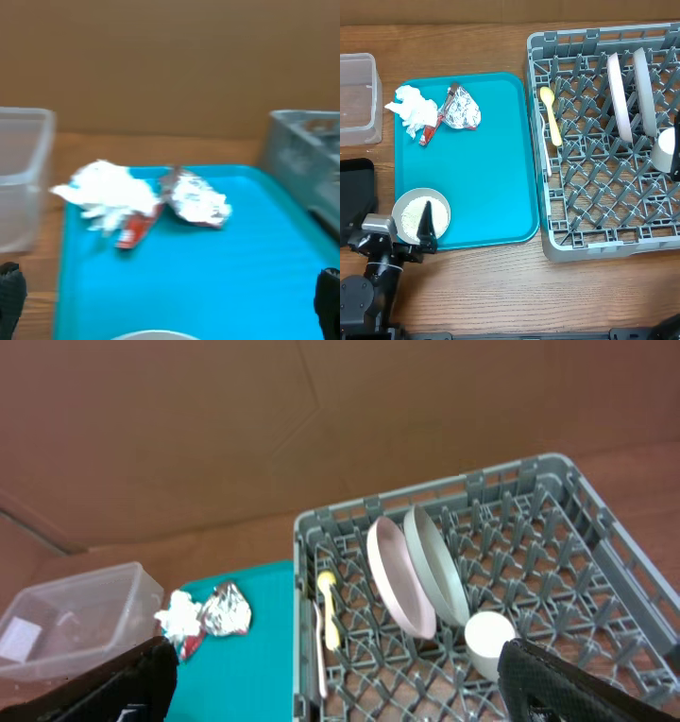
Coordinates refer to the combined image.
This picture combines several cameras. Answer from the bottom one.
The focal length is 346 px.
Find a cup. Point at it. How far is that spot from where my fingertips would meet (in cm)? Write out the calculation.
Where the fingertips would meet: at (335, 656), depth ≈ 9.5 cm
Cup: at (488, 640), depth ≈ 40.9 cm
Forward = object depth − fingertip depth = 40.9 − 9.5 = 31.4 cm
Right of the fingertips ≈ 18.1 cm
Down from the fingertips ≈ 9.8 cm
Total distance = √(forward² + right² + down²) = √(31.4² + 18.1² + 9.8²) = 37.5 cm
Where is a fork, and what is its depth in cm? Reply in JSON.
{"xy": [321, 665], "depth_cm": 52.5}
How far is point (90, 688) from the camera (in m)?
0.064
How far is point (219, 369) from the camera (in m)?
0.568
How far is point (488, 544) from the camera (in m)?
0.586
